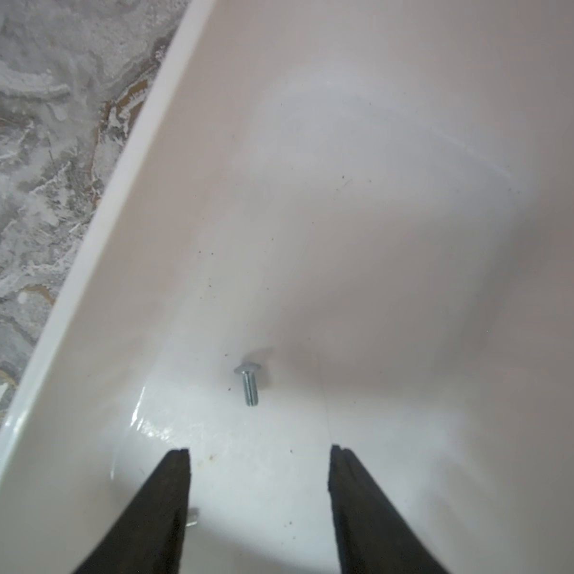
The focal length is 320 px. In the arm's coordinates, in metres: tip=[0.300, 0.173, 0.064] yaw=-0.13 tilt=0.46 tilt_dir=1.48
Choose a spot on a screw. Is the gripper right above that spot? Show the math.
Screw: at (247, 369)
Where the gripper would land: (266, 399)
Gap right in the picture ~ -0.009 m
Gap up in the picture ~ 0.013 m
Picture right, in the arm's axes = (cos(yaw), sin(yaw)) = (cos(-0.13), sin(-0.13)) = (0.992, -0.130)
Picture up, in the arm's axes = (-sin(yaw), cos(yaw)) = (0.130, 0.992)
Move = gap right * picture right + gap up * picture up = -0.009 * (0.992, -0.130) + 0.013 * (0.130, 0.992) = (-0.007, 0.014) m
Target = tip + move = (0.300, 0.173) + (-0.007, 0.014) = (0.293, 0.187) m
Length of the move = sqrt((-0.007)**2 + 0.014**2) = 0.016 m
Lined up (within 0.02 m)? 0.016 < 0.02, so yes
